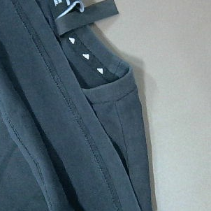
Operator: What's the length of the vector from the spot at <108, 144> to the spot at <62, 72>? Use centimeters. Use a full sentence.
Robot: Measured in 3D, the distance from the spot at <108, 144> to the spot at <62, 72> is 7.6 cm.
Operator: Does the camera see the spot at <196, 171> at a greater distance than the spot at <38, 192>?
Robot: No
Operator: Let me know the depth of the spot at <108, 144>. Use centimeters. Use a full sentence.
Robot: Relative to the camera, the spot at <108, 144> sits at a depth of 27.9 cm.
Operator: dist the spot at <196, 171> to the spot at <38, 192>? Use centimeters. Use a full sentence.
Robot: The distance separating the spot at <196, 171> and the spot at <38, 192> is roughly 14.9 cm.
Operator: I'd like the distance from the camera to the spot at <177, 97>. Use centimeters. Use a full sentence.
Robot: The distance from the camera to the spot at <177, 97> is 27.3 cm.
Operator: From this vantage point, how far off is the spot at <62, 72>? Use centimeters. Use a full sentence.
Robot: The scene depth at the spot at <62, 72> is 29.2 cm.
